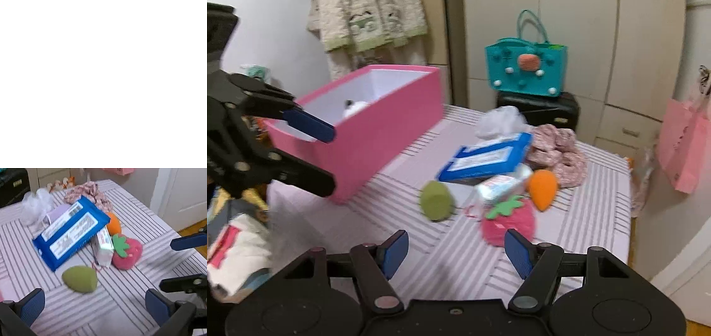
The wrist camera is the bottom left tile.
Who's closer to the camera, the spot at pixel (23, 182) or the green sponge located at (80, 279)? Pretty sure it's the green sponge located at (80, 279).
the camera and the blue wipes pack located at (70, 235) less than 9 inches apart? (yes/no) no
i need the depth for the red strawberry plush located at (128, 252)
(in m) The depth is 0.315 meters.
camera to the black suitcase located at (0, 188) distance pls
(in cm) 77.6 centimeters.
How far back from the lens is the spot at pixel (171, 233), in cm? I'd say 40.9 centimeters.
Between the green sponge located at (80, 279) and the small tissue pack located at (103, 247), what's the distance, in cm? I'd say 6.3 centimeters.
